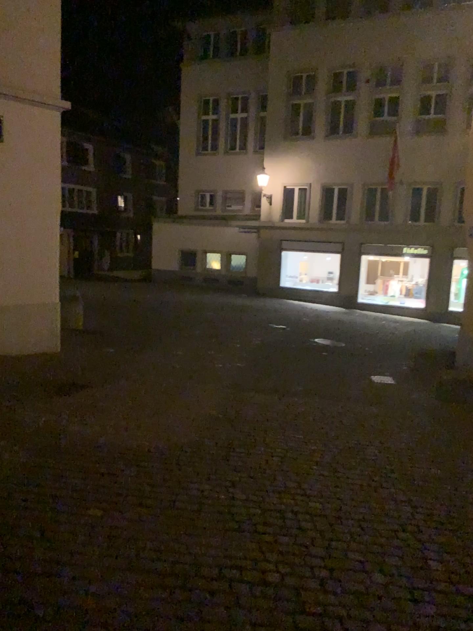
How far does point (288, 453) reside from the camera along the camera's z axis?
4.48 m

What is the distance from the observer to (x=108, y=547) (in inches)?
109

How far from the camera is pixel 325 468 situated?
13.8 ft

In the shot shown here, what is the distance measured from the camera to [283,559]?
2795mm

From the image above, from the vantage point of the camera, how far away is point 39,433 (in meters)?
4.38

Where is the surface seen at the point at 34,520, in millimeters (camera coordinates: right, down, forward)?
(-1151, 1211, 3004)

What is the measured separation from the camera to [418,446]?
4883 mm

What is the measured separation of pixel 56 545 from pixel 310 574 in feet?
4.37

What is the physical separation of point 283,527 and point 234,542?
1.22 ft

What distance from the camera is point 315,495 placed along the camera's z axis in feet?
12.0

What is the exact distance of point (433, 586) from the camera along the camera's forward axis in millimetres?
2678

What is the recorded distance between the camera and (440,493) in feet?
12.7

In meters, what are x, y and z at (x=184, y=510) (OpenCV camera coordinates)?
(-0.32, 1.25, 3.26)

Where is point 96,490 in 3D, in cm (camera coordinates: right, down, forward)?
(-91, 119, 344)
